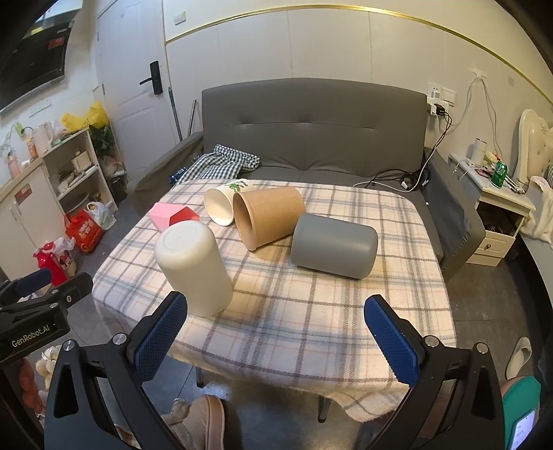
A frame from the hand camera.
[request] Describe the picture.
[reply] A gripper with two blue-padded fingers faces a table holding several cups, with a grey sofa behind it.
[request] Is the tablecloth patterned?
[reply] Yes, the tablecloth has a checked pattern.
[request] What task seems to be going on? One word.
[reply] Grasping
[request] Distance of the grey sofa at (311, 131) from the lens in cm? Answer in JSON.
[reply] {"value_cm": 90.5}
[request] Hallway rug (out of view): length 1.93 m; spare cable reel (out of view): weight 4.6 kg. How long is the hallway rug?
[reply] The hallway rug is 1.93 m long.
